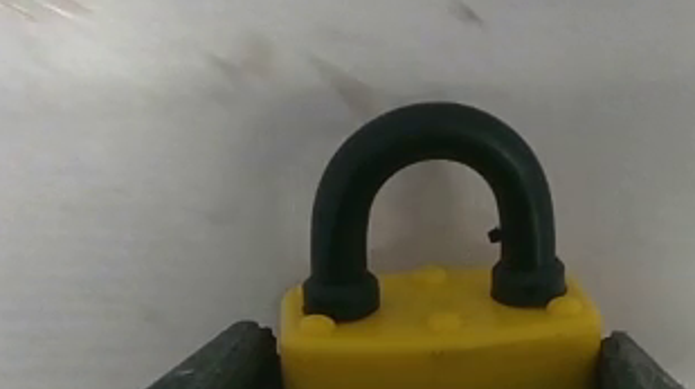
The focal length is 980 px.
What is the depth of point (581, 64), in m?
0.148
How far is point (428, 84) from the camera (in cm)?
14.7
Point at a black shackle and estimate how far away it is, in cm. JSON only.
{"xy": [423, 133], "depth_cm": 12.6}
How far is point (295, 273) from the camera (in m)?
0.157
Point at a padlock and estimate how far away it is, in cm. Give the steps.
Position in the image: (437, 358)
Endpoints: (282, 335), (599, 338)
Apparent span = sqrt((599 - 282)^2 + (338 - 335)^2) = 317 px
True span: about 4.2 cm
Distance from the camera = focal length * true span / apparent span = 980 * 4.2 / 317 = 13.0 cm
